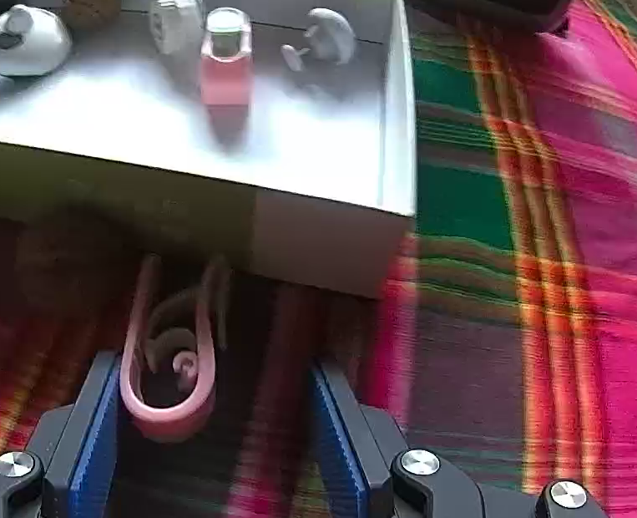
Question: Pixel (523, 477) is how far from the camera in inches?
Answer: 4.8

Question: Checking: how far is pixel (594, 154) from my camera right now in inches?
Answer: 8.3

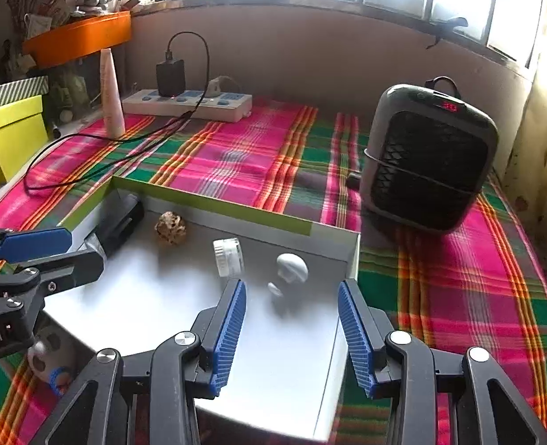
Question: Pixel (164, 325) is how far from the camera in inches?
Answer: 6.7

Question: Checking: how far is pixel (128, 356) from my camera right now in inches?
Answer: 2.9

